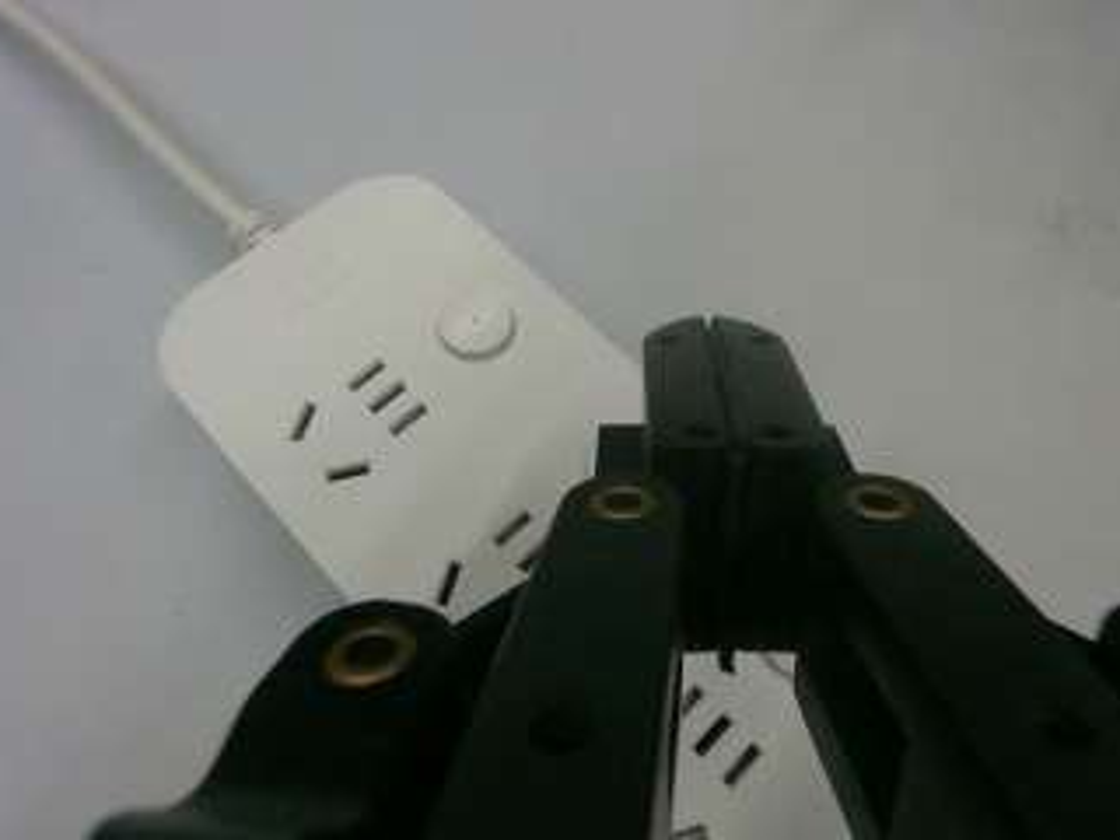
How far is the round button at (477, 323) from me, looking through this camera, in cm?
Seen from the camera, the round button at (477, 323) lies at a depth of 15.0 cm.
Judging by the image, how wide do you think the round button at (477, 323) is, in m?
Edge to edge, the round button at (477, 323) spans 0.014 m.
